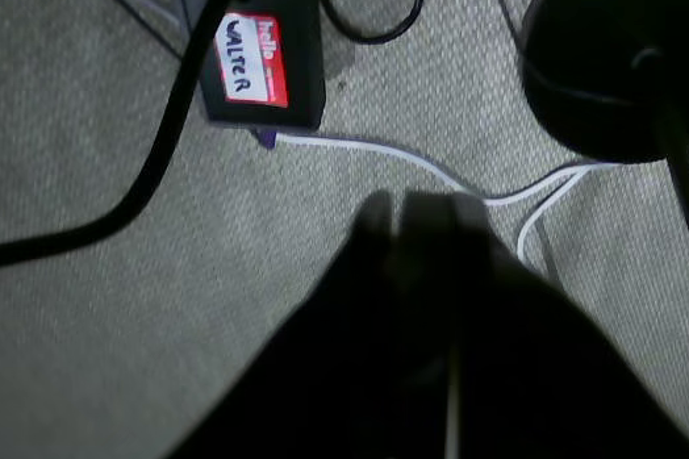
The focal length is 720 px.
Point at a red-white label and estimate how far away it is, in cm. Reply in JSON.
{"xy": [258, 63], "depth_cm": 51.7}
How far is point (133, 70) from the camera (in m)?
0.621
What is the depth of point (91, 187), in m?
0.726
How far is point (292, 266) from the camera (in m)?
0.815
